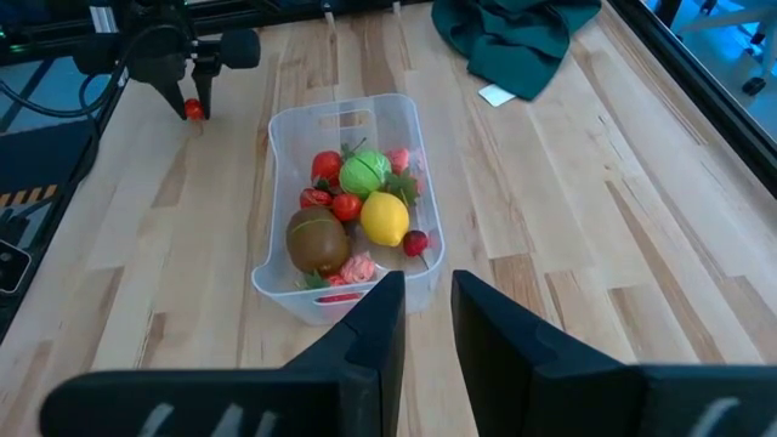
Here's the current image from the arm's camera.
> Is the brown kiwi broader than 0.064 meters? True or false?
false
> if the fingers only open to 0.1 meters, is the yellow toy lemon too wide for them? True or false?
false
